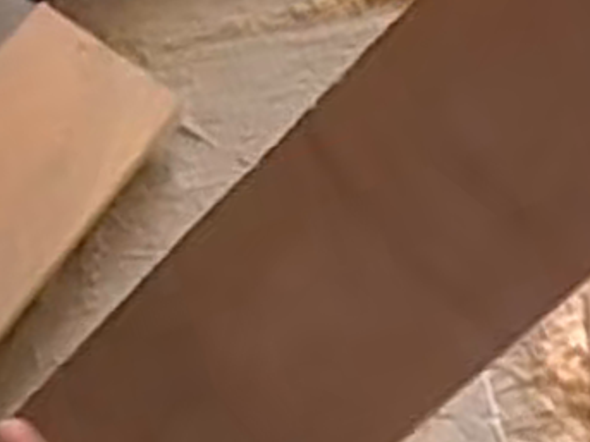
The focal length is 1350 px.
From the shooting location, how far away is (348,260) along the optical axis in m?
0.48

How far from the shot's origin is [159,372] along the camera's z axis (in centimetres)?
51.8

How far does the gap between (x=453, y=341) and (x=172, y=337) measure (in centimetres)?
11.0

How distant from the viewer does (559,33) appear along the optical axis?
1.461ft

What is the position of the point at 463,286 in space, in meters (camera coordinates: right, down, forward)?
(0.059, 0.023, 0.469)

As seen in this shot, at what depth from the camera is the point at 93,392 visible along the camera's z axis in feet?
1.77

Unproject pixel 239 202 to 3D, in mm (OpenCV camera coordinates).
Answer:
(-20, -7, 502)

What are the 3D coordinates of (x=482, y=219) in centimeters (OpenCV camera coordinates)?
(6.5, -0.1, 46.4)

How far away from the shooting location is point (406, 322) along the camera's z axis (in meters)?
0.48

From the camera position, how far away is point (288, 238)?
1.616 feet

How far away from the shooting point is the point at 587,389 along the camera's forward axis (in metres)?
0.80

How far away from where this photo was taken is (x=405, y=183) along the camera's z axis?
0.47 m

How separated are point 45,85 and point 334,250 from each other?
395mm

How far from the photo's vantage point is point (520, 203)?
458mm
